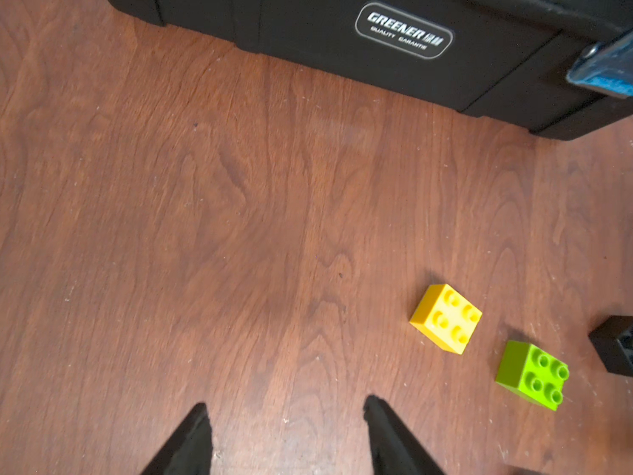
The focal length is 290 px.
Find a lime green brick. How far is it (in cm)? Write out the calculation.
Pixel: (532, 374)
Opposite edges: (522, 396), (544, 352)
Apparent span = √((544 - 522)² + (396 - 352)²) = 49 px
True span ≈ 3.3 cm
Distance from the camera = focal length × true span / apparent span = 290 × 3.3 / 49 = 19.5 cm
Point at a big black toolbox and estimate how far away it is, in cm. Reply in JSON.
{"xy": [478, 49], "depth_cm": 17.0}
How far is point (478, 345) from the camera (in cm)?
21.3
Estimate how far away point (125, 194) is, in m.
0.189
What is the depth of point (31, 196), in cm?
18.1
